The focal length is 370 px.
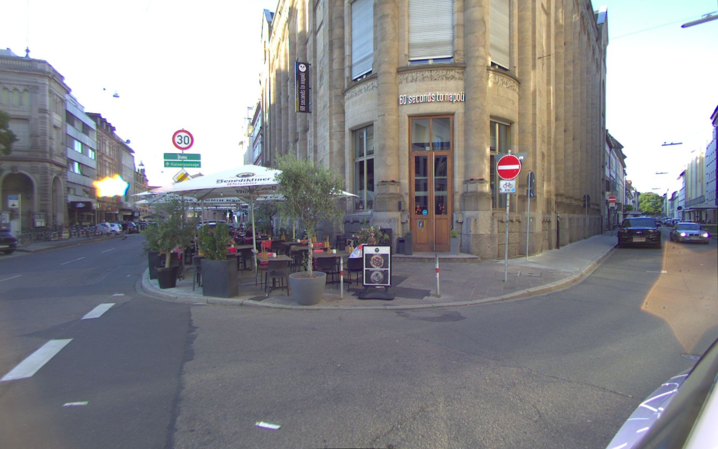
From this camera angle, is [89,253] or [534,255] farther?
[89,253]

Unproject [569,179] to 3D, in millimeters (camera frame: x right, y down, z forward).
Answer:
(13953, -2545, 24089)

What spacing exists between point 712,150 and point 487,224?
68.8m

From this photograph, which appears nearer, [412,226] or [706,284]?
[706,284]

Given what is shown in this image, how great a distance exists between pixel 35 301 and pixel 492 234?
13175 mm

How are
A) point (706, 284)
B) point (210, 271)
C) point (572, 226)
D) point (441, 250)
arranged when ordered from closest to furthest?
point (210, 271), point (706, 284), point (441, 250), point (572, 226)

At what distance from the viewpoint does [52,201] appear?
1794 inches

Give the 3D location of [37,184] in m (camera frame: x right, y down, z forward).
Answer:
(-35.12, -3.85, 41.22)

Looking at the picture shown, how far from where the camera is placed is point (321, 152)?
753 inches

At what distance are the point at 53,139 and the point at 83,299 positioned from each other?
46321 mm

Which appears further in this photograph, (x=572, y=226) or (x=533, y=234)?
(x=572, y=226)

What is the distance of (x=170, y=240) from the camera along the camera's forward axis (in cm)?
944

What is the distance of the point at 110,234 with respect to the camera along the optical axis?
38784 millimetres

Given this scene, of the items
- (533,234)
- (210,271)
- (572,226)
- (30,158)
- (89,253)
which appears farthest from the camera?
(30,158)

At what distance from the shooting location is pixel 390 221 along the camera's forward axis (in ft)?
45.5

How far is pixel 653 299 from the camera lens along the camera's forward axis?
7.24 m

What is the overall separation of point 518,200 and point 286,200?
38.1 feet

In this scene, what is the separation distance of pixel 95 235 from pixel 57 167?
1708cm

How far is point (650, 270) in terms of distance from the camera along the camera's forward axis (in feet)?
36.7

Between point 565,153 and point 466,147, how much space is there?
14.0 meters

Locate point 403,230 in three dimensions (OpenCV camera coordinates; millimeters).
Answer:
(1899, 389, 14246)

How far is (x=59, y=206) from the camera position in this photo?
45.5 m

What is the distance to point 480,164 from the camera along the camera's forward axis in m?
13.6
